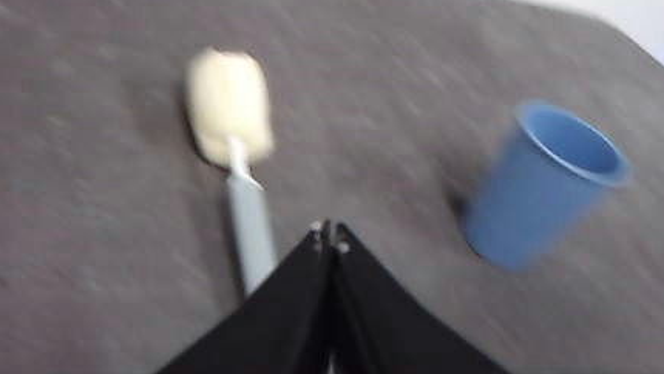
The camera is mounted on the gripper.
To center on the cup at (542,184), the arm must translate right.
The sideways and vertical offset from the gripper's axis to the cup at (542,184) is 142 mm right and 142 mm down.
